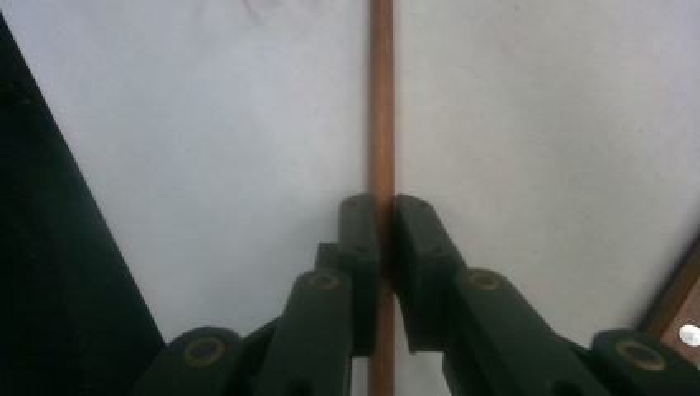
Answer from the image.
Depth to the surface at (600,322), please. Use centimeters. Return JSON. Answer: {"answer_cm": 11.6}
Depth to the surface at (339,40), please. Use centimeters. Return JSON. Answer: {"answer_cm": 11.1}
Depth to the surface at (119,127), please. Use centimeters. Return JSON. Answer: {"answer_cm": 10.9}
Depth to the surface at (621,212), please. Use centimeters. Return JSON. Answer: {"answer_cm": 11.6}
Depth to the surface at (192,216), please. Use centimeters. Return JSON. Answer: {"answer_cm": 11.0}
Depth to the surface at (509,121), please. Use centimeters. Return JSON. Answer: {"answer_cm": 11.4}
